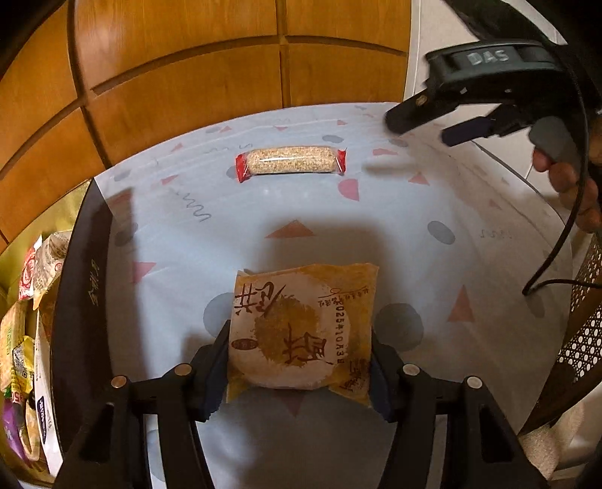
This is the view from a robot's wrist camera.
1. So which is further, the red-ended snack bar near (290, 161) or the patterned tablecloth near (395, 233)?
The red-ended snack bar
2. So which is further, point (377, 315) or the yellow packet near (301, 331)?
Point (377, 315)
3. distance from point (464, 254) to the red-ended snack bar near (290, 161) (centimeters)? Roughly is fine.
Roughly 18 centimeters
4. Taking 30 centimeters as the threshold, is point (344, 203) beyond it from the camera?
No
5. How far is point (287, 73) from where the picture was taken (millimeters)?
Roughly 359 millimeters
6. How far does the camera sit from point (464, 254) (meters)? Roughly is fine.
Roughly 0.16 meters
